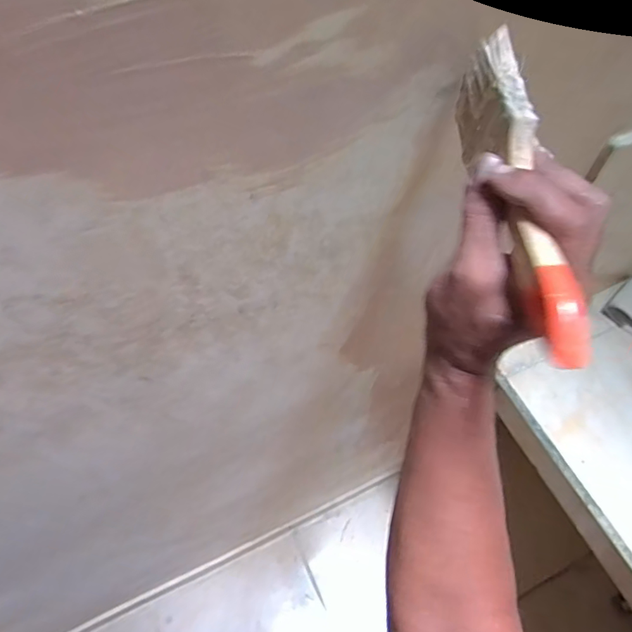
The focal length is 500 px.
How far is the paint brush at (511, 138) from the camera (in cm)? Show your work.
Edges: (480, 43), (566, 369)
True span across the view: about 18.5 cm
Apparent span = sqrt((566 - 480)^2 + (369 - 43)^2) = 337 px
Depth = focal length * true span / apparent span = 500 * 18.5 / 337 = 27.4 cm
